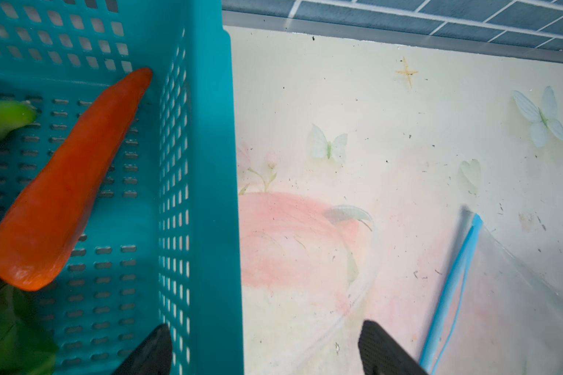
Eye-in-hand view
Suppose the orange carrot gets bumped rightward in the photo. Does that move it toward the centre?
yes

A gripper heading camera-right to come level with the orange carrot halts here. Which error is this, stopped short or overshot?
overshot

